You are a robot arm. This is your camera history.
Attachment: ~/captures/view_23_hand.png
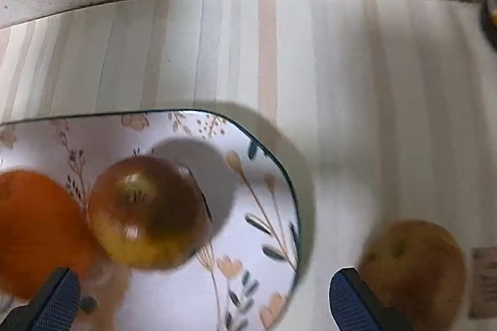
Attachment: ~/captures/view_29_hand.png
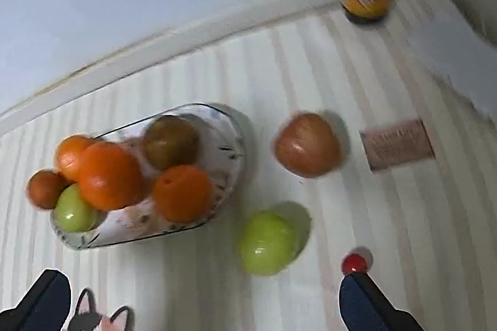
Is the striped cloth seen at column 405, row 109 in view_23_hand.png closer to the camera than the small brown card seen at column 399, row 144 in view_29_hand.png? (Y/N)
Y

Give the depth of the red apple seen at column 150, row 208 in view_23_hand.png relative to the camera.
16.2 cm

